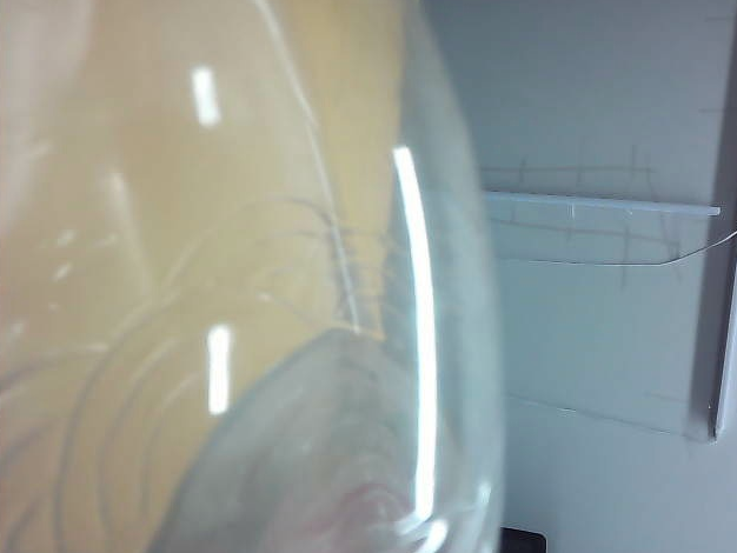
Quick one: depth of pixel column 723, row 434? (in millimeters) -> 1443mm or so.
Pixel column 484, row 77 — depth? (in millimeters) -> Close to 1687mm.
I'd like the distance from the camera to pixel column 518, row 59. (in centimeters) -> That's 165.2cm.
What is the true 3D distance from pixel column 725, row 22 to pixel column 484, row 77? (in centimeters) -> Estimated: 65.8cm.
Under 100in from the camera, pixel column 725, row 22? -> Yes.
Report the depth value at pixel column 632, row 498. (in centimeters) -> Looks like 152.7cm.
